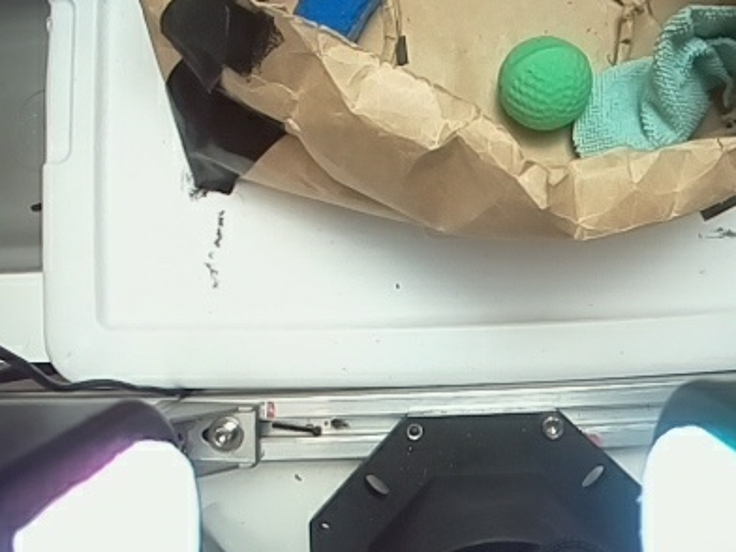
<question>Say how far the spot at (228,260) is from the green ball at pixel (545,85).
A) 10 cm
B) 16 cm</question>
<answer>B</answer>
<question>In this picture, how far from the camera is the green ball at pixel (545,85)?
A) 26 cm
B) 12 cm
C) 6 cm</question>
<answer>A</answer>
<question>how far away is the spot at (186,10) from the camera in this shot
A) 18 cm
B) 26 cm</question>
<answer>A</answer>
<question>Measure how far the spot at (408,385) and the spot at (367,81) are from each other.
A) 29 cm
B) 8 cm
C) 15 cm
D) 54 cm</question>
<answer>C</answer>
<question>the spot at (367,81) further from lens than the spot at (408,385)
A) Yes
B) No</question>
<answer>B</answer>
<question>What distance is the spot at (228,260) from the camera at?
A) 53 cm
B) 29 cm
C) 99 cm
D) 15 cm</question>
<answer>B</answer>
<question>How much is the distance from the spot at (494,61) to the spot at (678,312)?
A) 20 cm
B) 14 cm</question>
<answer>B</answer>
